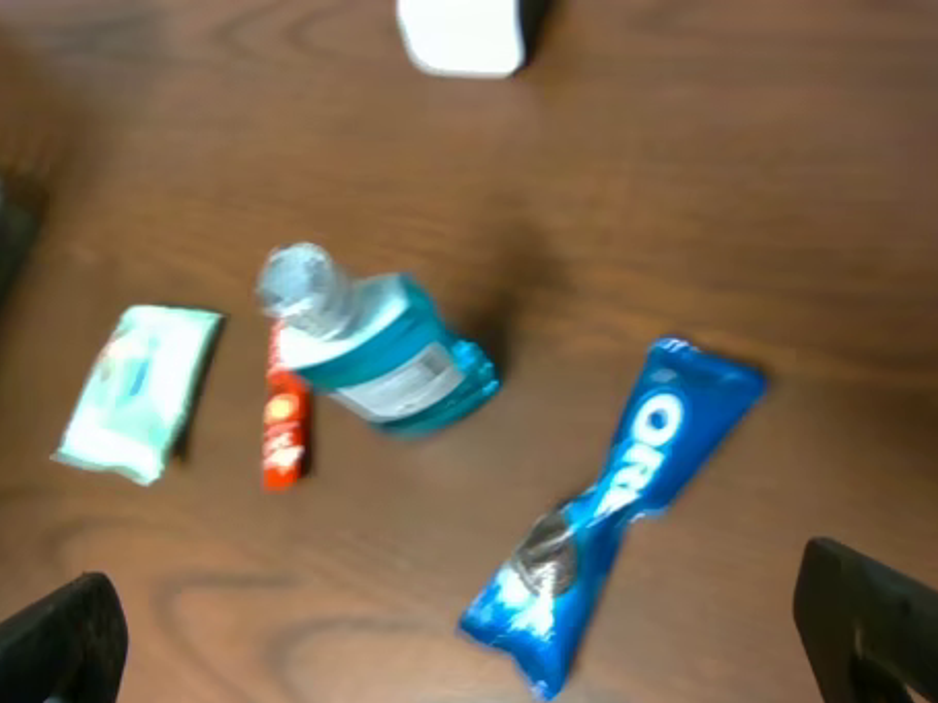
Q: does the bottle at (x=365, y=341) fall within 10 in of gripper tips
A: Yes.
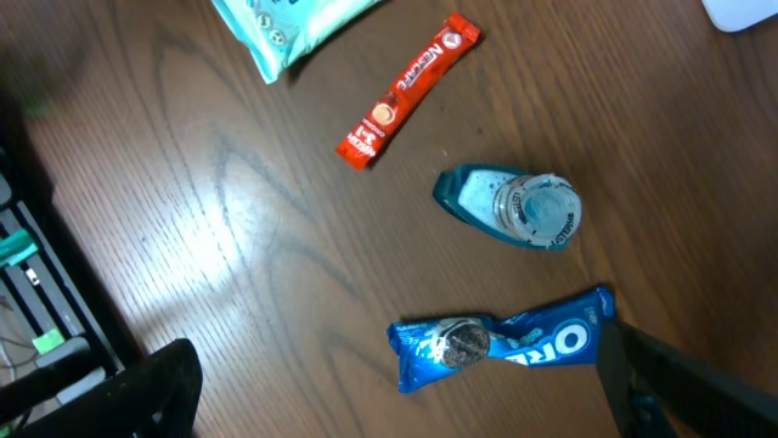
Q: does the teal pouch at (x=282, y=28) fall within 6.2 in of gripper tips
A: No.
